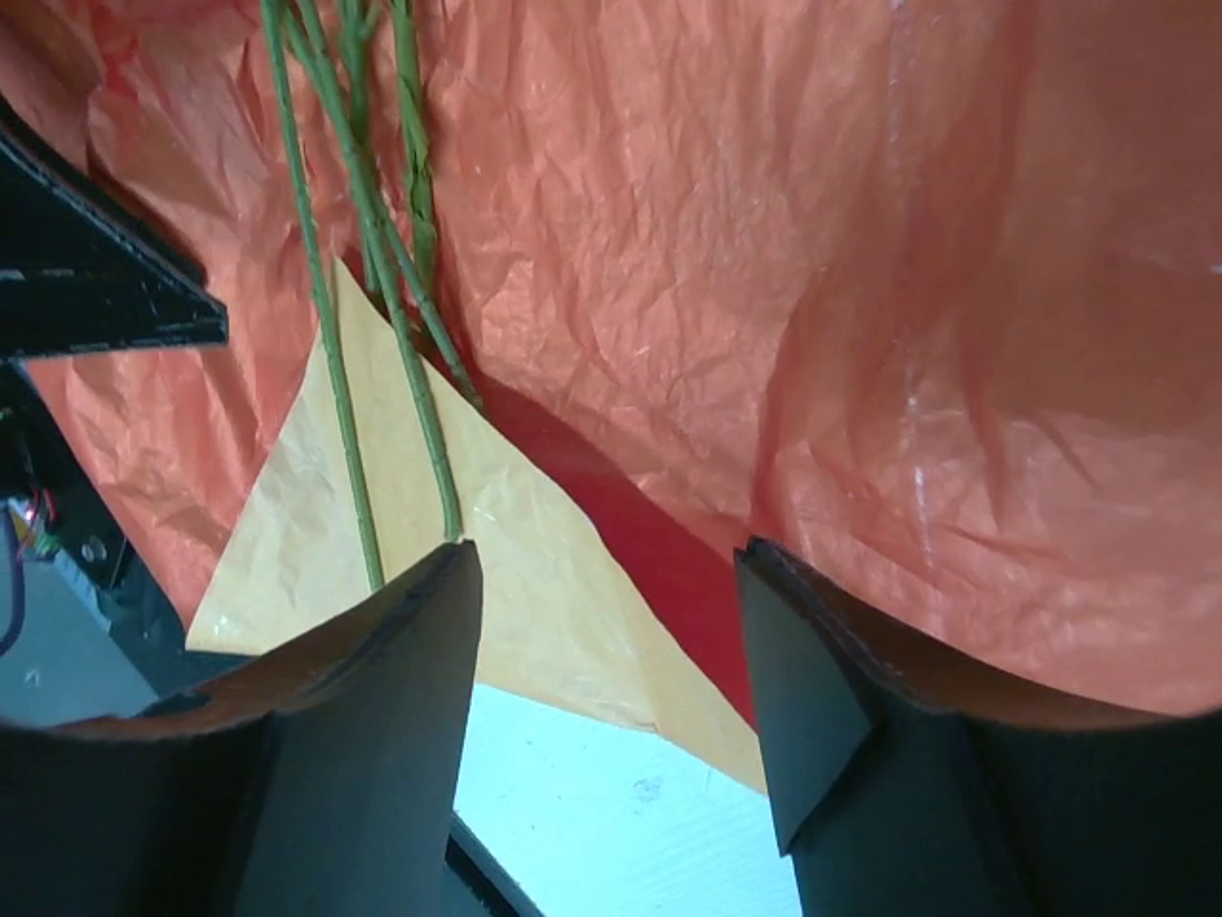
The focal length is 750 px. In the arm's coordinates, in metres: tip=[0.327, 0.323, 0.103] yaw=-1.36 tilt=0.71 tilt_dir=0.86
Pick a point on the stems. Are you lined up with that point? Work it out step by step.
Stems: pixel (340, 388)
Spot straight below the gripper: (742, 442)
Error right in the picture ~ -0.161 m
Error up in the picture ~ 0.000 m
Picture right, in the arm's axes = (cos(yaw), sin(yaw)) = (cos(-1.36), sin(-1.36)) = (0.209, -0.978)
Picture up, in the arm's axes = (-sin(yaw), cos(yaw)) = (0.978, 0.209)
Move = error right * picture right + error up * picture up = -0.161 * (0.209, -0.978) + 0.000 * (0.978, 0.209) = (-0.034, 0.157) m
Goal = tip + move = (0.327, 0.323) + (-0.034, 0.157) = (0.293, 0.480) m
Length of the move = sqrt((-0.034)**2 + 0.157**2) = 0.161 m
Lined up (within 0.02 m)? 0.161 >= 0.02, so no
